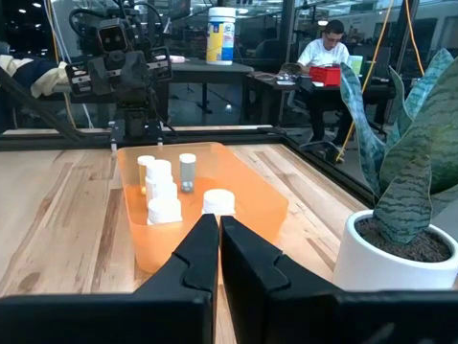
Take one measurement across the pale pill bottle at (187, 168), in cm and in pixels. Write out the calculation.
True span ≈ 6.8 cm
Edge pixels: (187, 153), (187, 192)
Span in the image = 192 − 153 = 39 px
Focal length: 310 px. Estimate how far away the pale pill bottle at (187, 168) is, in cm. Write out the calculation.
Distance = focal length × true span ÷ span in the image = 310 × 6.8 ÷ 39 = 54.1 cm
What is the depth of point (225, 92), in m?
3.475
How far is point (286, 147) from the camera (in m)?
0.769
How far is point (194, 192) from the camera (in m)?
0.527
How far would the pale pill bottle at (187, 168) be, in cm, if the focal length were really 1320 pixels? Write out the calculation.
Distance = focal length × true span ÷ span in the image = 1320 × 6.8 ÷ 39 = 230.2 cm
